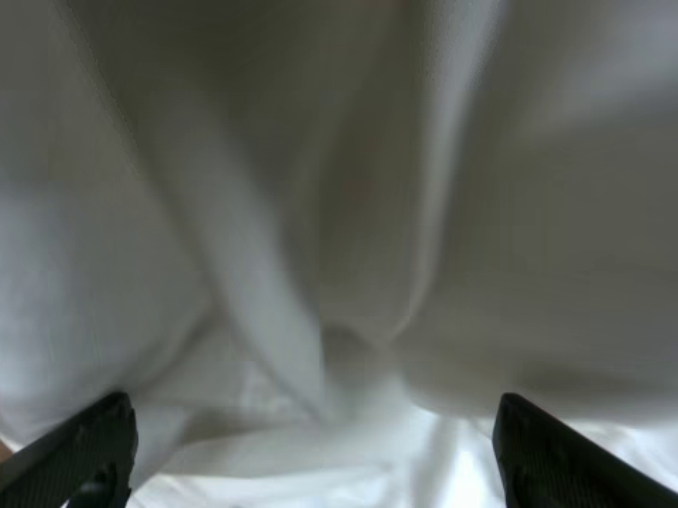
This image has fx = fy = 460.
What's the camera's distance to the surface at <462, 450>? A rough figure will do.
around 24 centimetres
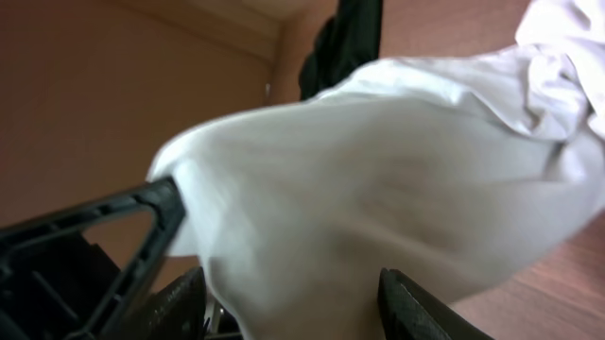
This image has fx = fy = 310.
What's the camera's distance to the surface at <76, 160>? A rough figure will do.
around 66 centimetres
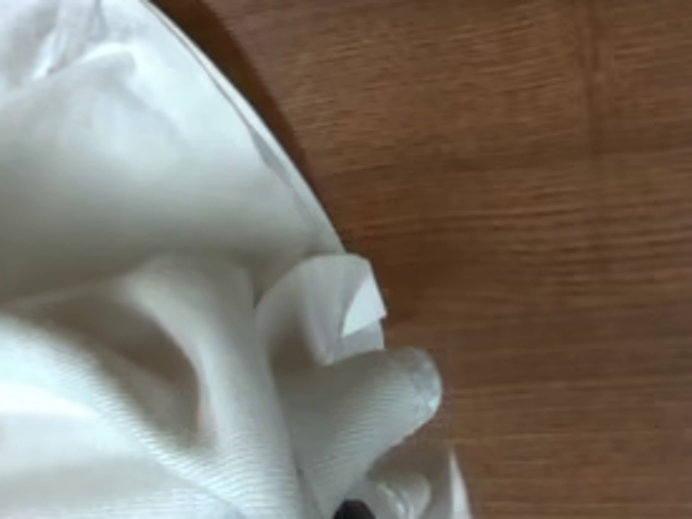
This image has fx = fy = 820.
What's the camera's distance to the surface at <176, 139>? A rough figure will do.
around 27 centimetres
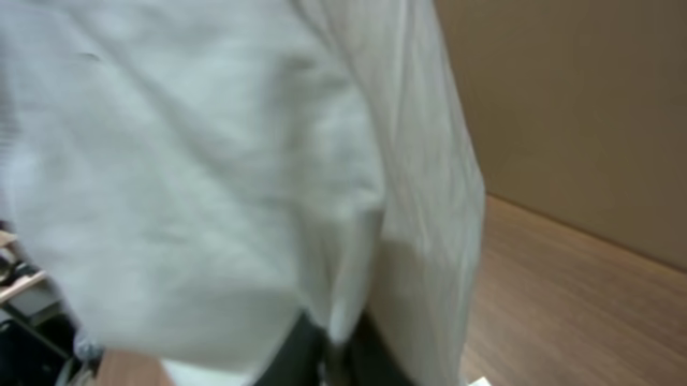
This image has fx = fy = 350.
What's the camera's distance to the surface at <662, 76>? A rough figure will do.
around 29 centimetres
